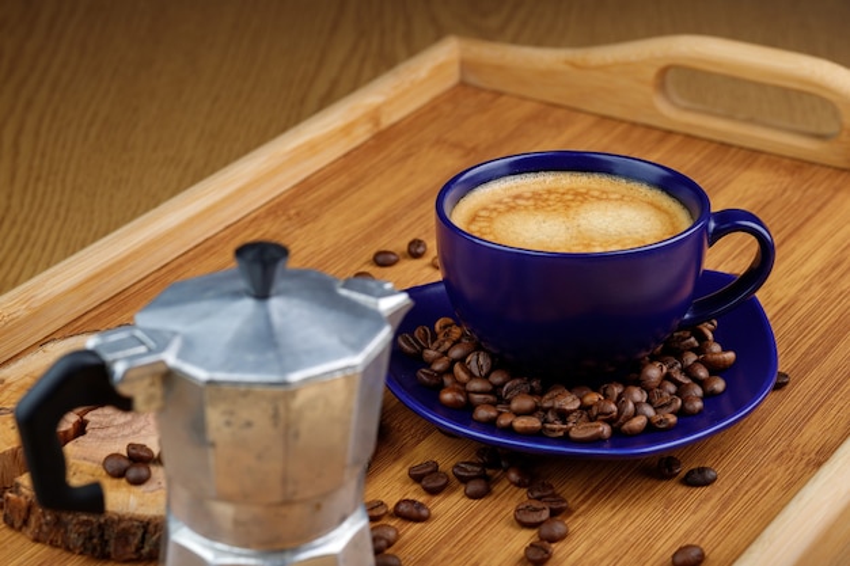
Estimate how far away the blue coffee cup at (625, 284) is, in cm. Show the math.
Endpoints: (437, 255), (774, 255)
Physical span ≈ 11.9 cm
Span in the image = 774 - 437 = 337 px
Focal length ≈ 2240 px
Depth = focal length * physical span / span in the image = 2240 * 11.9 / 337 = 79.1 cm
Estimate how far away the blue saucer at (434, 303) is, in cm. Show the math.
Endpoints: (386, 377), (777, 360)
Physical span ≈ 14.2 cm
Span in the image = sqrt((777 - 386)^2 + (377 - 360)^2) = 391 px
Depth = focal length * physical span / span in the image = 2240 * 14.2 / 391 = 81.4 cm
